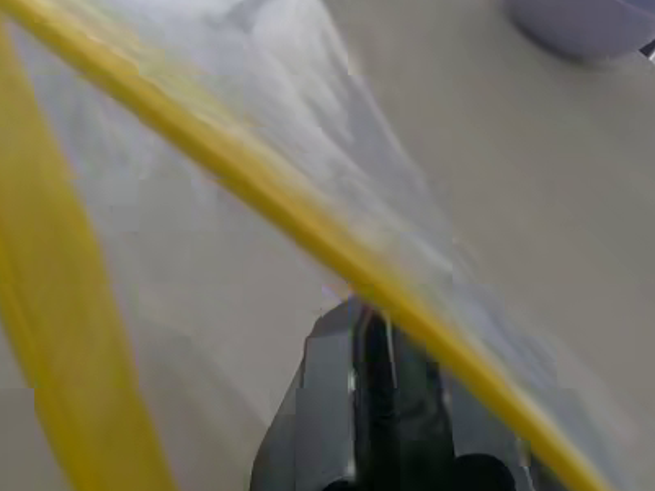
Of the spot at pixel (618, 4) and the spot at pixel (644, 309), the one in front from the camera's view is the spot at pixel (644, 309).
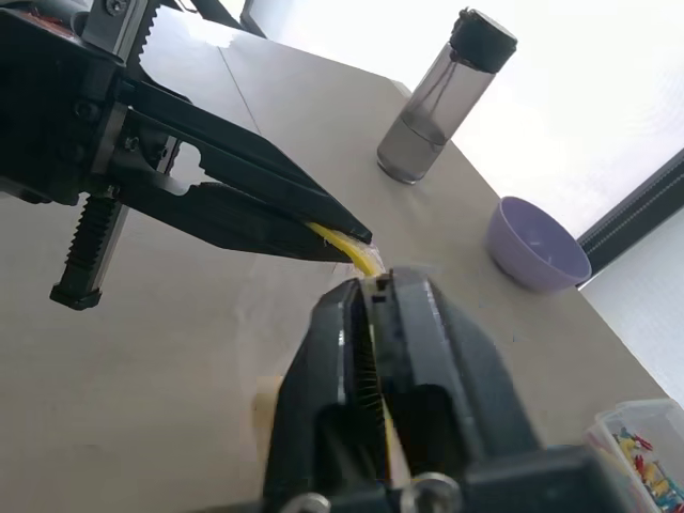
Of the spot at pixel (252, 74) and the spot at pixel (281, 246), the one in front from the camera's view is the spot at pixel (281, 246).
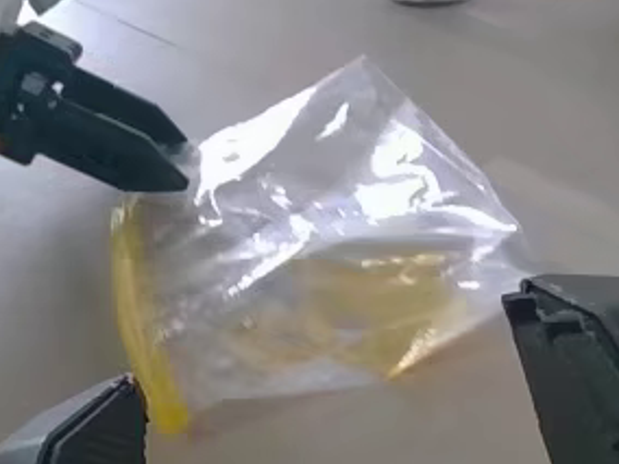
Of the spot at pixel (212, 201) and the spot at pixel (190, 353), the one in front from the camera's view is the spot at pixel (190, 353).
